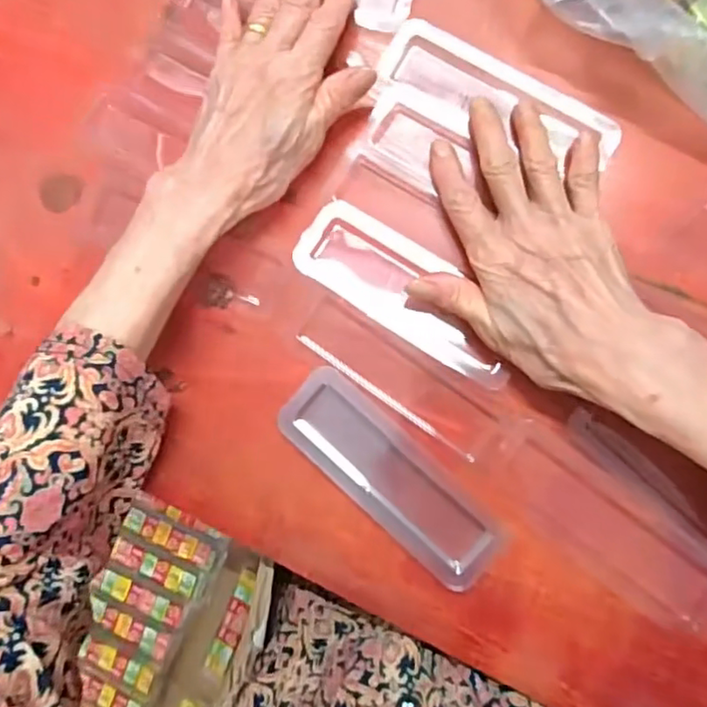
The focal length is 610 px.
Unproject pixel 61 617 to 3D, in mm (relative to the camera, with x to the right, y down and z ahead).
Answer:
(-136, 123, 289)

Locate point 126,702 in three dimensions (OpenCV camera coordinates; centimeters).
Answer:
(-25.7, 39.2, 70.5)

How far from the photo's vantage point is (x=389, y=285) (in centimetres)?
35.7

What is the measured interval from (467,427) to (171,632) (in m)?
0.528

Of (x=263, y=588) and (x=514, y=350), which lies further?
(x=263, y=588)

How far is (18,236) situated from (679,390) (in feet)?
1.266

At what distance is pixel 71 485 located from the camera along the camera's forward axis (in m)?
0.287

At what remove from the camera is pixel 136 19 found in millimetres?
380

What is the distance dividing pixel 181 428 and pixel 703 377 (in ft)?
0.900

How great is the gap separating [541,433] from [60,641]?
0.841ft

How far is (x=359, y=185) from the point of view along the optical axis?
357 millimetres

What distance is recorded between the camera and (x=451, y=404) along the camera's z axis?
1.136 ft

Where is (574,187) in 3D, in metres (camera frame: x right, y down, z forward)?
(0.117, -0.088, 0.323)

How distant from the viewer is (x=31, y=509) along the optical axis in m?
0.273

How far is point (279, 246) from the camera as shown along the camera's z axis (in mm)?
357

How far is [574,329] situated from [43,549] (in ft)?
0.895

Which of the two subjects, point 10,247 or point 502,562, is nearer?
point 502,562

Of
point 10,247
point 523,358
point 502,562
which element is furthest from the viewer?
point 10,247

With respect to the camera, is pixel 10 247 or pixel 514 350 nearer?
pixel 514 350

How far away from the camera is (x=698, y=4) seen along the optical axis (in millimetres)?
321

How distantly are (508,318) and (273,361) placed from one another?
0.451ft

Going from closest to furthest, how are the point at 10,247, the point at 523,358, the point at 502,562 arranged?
the point at 523,358
the point at 502,562
the point at 10,247

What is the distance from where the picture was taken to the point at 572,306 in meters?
0.296
